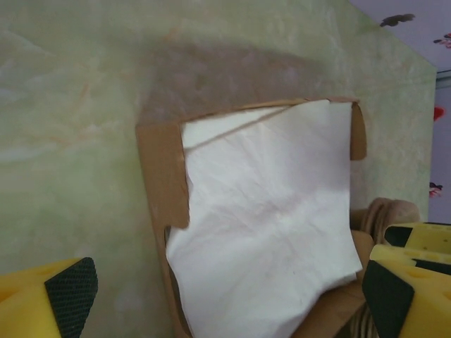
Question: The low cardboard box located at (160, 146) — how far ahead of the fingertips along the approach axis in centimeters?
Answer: Roughly 8.0cm.

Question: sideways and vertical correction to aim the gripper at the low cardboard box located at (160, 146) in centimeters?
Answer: 4.1cm to the left and 0.4cm up in the end effector's frame.

